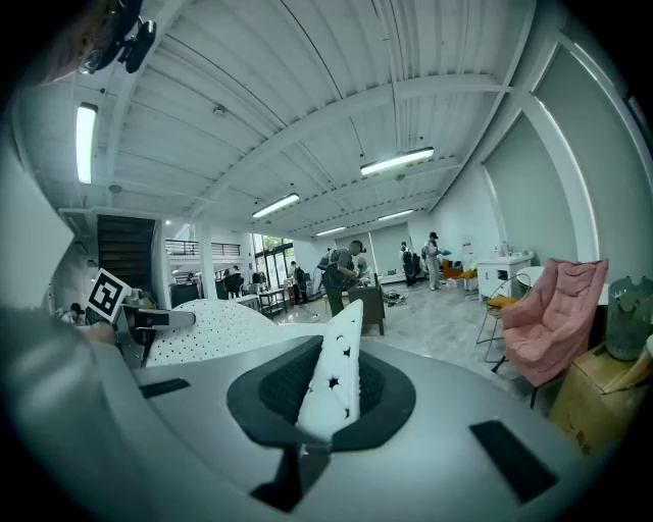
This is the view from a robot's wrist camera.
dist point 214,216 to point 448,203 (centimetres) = 643.1
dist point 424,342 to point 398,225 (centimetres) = 425.0
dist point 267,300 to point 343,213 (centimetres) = 377.3
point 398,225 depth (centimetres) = 505.7
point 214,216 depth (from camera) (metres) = 3.453
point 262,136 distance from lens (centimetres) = 164.7
